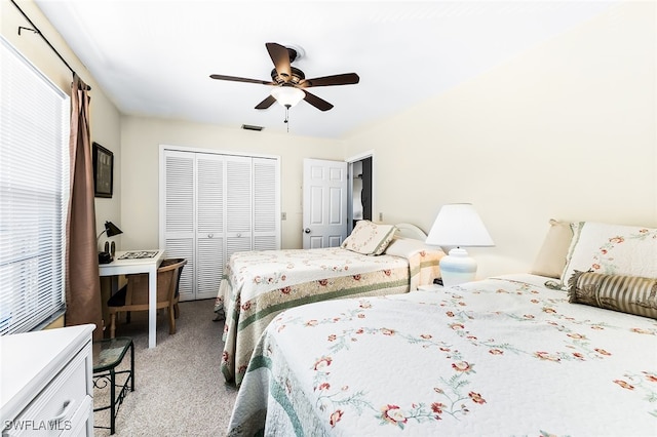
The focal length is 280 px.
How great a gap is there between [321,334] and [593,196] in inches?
77.3

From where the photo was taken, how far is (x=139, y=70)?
8.18ft

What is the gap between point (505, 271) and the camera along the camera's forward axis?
2328mm

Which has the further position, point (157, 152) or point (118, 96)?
point (157, 152)

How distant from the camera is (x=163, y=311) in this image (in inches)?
133

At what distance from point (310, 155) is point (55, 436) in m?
4.26

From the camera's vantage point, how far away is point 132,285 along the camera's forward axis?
262cm

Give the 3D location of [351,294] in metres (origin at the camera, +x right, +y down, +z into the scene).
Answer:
(0.20, 0.67, 2.46)

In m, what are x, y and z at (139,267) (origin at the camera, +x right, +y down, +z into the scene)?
(-1.72, 0.44, 2.54)

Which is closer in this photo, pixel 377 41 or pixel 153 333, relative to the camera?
pixel 377 41

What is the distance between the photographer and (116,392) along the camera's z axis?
191cm

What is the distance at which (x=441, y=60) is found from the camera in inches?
90.5

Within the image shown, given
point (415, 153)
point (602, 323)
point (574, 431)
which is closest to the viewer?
point (574, 431)

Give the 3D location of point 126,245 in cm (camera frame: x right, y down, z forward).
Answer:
(-265, 36, 368)

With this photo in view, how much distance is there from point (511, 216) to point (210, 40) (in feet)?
8.81

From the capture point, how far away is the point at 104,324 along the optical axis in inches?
103

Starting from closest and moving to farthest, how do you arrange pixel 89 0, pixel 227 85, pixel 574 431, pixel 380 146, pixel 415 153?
1. pixel 574 431
2. pixel 89 0
3. pixel 227 85
4. pixel 415 153
5. pixel 380 146

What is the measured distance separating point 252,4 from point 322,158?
123 inches

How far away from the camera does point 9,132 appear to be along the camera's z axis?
1.54 metres

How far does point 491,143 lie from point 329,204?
2.68m

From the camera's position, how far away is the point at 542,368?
778mm

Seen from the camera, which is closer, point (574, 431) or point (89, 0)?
point (574, 431)

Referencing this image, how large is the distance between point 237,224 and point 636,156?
4129mm
